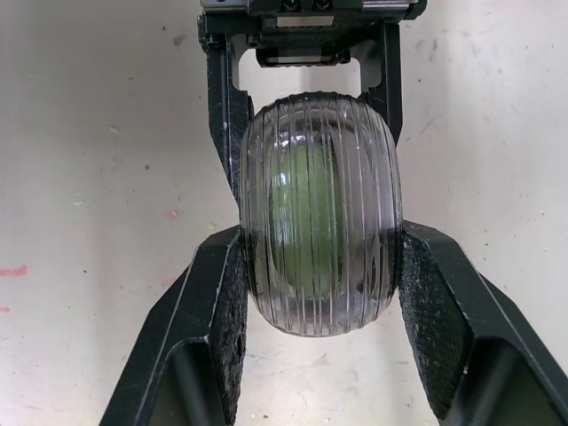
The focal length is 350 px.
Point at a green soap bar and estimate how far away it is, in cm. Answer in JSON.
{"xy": [306, 213], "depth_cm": 8.5}
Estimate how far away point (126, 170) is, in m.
0.19
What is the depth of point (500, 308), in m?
0.06
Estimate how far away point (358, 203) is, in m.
0.09
